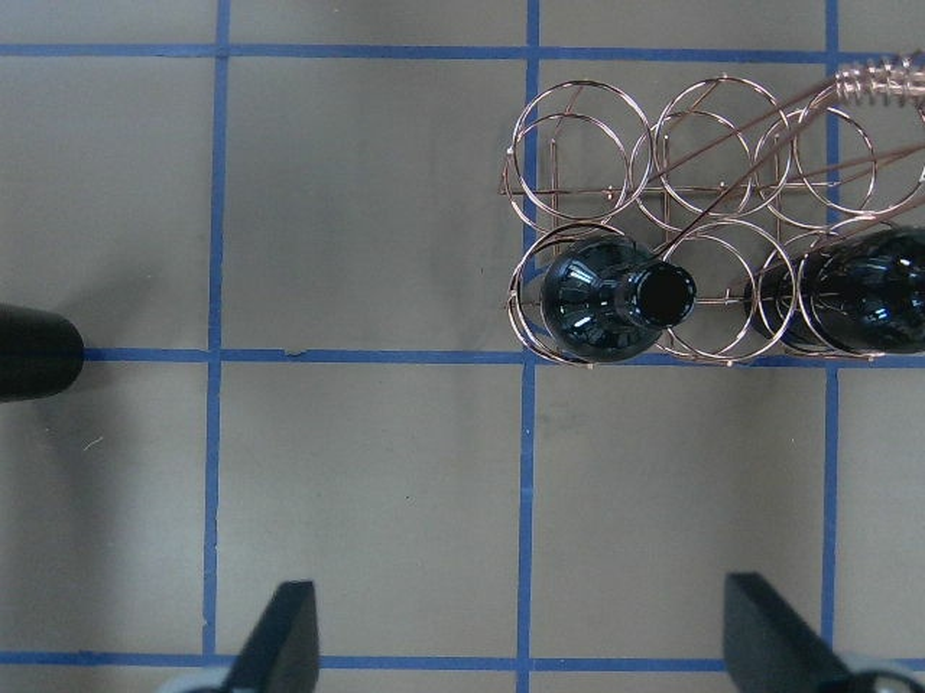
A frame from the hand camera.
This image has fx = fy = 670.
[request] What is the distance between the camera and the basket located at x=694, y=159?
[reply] I'd estimate 52.5 centimetres.
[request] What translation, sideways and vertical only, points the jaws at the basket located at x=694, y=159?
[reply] 16.7 centimetres to the right and 17.1 centimetres up in the gripper frame.
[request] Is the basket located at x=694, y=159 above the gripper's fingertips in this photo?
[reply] Yes.
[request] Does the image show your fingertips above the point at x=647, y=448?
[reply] No.
